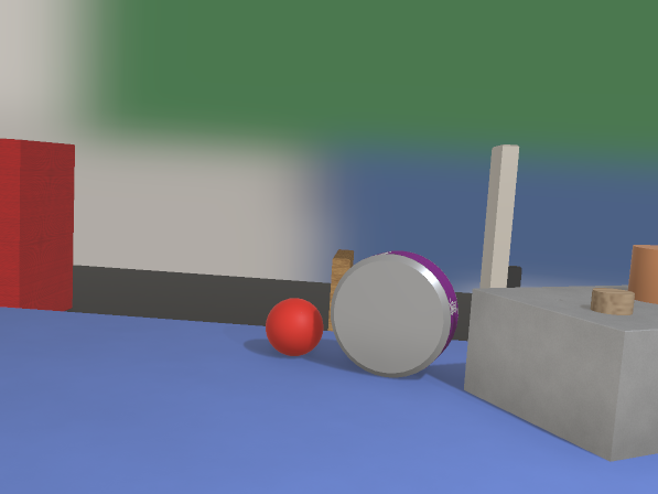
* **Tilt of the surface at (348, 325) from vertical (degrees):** 0
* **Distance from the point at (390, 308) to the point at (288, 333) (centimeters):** 8
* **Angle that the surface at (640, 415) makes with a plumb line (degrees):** 0
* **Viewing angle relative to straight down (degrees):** 84
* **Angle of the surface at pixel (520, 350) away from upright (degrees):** 0
